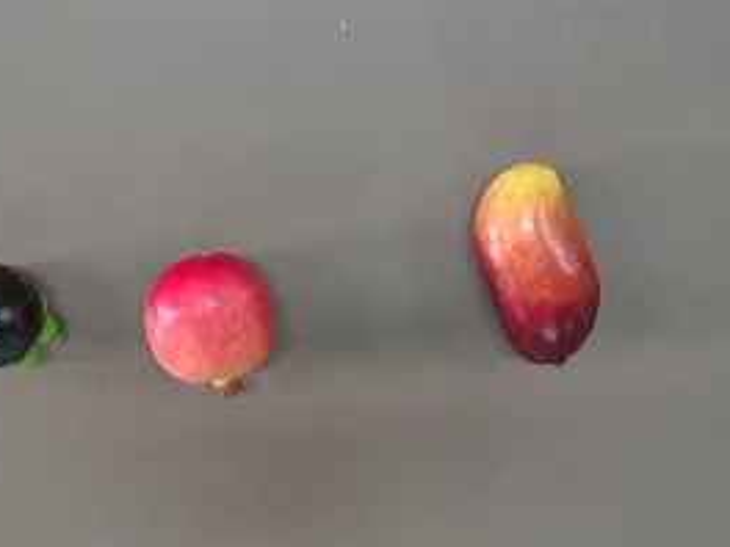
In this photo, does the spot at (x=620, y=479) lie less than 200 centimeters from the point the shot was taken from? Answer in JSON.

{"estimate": true}

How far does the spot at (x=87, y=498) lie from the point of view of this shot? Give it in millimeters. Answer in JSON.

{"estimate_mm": 702}

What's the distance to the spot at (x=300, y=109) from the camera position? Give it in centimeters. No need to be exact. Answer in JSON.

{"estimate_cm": 65}

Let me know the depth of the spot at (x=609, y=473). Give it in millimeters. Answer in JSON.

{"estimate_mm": 711}

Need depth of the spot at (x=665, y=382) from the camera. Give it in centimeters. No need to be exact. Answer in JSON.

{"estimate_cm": 70}

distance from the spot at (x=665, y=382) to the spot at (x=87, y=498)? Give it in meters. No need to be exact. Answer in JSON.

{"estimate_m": 0.38}

